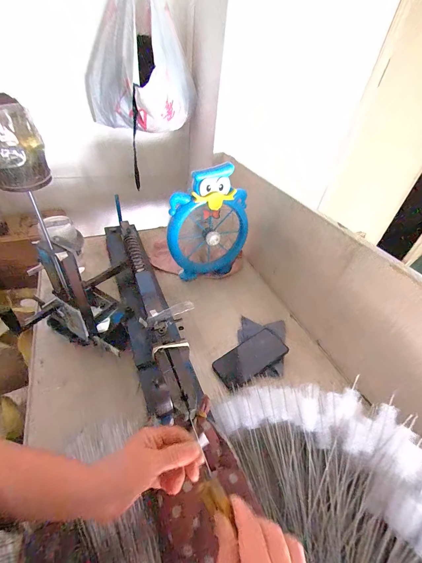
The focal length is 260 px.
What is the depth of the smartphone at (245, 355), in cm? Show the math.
Opposite edges: (220, 380), (281, 339)
Real span parallel to the image plane: about 16.1 cm
Apparent span = sqrt((281 - 220)^2 + (380 - 339)^2) = 73 px
Distance = focal length * real span / apparent span = 260 * 16.1 / 73 = 57.3 cm
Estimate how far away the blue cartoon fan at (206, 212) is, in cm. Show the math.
Opposite edges: (221, 163), (221, 275)
Real span parallel to the image plane: about 30.4 cm
Apparent span = 275 - 163 = 112 px
Distance = focal length * real span / apparent span = 260 * 30.4 / 112 = 70.6 cm
